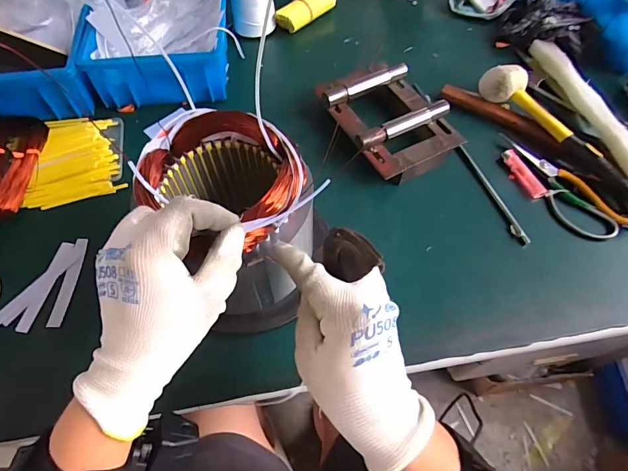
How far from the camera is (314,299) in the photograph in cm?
24.8

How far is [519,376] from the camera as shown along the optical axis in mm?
1002

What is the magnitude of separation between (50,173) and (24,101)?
137 mm

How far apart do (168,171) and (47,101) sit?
1.163 ft

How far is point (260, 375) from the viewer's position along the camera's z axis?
39.1 centimetres

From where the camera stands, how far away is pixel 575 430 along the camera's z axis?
1.073 m

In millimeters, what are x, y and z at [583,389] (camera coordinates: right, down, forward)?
(745, 428, 1090)

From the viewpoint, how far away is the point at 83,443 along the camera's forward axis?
233mm

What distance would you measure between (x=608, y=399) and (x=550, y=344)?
875 mm

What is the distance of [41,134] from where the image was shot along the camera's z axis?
0.541 metres

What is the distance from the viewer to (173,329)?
0.233 meters

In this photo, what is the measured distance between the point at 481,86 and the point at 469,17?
24.0 centimetres

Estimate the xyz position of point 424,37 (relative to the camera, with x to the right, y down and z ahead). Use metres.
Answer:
(0.199, -0.357, 0.703)

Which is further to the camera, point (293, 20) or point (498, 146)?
point (293, 20)

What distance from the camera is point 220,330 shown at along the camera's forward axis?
1.313 ft

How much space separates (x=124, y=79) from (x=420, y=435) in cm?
57.6

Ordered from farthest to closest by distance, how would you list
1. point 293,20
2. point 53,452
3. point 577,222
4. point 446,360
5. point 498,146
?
point 293,20 > point 498,146 > point 577,222 > point 446,360 > point 53,452

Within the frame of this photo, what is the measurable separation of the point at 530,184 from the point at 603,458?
919mm

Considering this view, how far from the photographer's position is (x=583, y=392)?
3.575ft

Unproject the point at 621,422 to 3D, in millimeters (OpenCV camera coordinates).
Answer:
(794, 484, 1021)

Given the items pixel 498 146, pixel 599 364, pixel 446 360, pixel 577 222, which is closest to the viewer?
pixel 446 360

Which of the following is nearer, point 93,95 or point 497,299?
point 497,299

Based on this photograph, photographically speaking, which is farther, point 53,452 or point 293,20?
point 293,20
